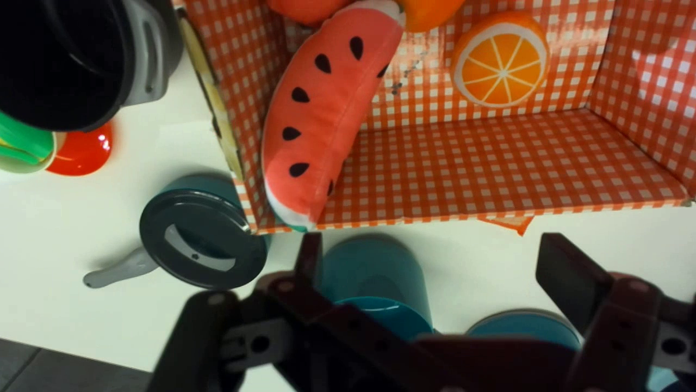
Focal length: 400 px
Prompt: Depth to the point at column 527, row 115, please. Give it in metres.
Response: approximately 0.290 metres

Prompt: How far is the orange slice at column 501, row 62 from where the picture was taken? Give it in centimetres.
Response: approximately 23.2 centimetres

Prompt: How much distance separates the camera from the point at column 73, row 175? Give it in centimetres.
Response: approximately 33.9 centimetres

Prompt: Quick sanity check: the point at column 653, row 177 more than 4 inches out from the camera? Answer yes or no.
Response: yes

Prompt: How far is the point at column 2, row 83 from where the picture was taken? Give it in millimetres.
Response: approximately 240 millimetres

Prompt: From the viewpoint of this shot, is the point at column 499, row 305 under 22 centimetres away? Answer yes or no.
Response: no

